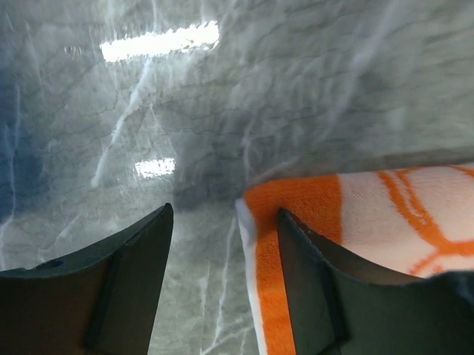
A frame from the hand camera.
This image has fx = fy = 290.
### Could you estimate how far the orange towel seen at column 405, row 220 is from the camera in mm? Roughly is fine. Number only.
145

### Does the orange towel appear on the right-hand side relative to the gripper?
Yep.

